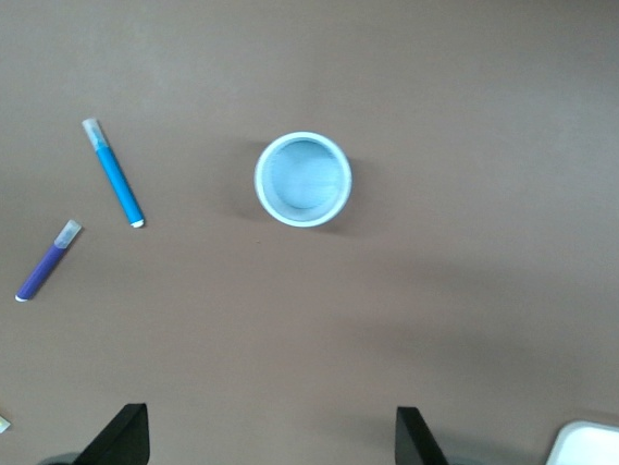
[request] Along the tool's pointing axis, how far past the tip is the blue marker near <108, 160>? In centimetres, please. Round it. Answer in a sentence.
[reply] The forward offset of the blue marker near <108, 160> from the gripper's fingertips along the tool axis is 35 centimetres.
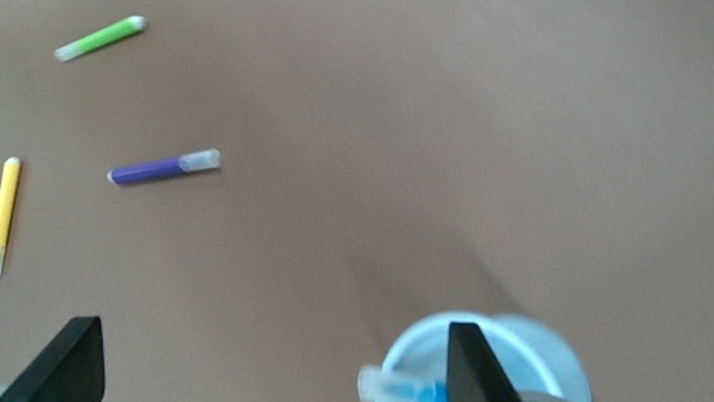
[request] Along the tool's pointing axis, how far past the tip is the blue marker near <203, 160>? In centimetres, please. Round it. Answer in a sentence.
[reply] The forward offset of the blue marker near <203, 160> from the gripper's fingertips along the tool axis is 34 centimetres.
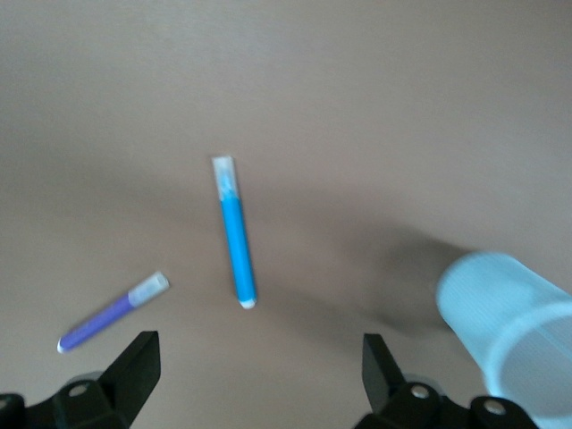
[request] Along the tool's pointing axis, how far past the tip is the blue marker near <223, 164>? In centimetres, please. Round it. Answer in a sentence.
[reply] The forward offset of the blue marker near <223, 164> from the gripper's fingertips along the tool axis is 13 centimetres.
